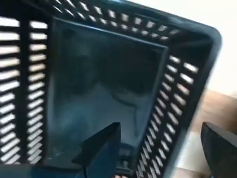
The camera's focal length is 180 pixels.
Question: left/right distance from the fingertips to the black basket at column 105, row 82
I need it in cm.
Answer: left 4.4 centimeters

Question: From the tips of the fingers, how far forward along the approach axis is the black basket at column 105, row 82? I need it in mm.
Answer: 51 millimeters

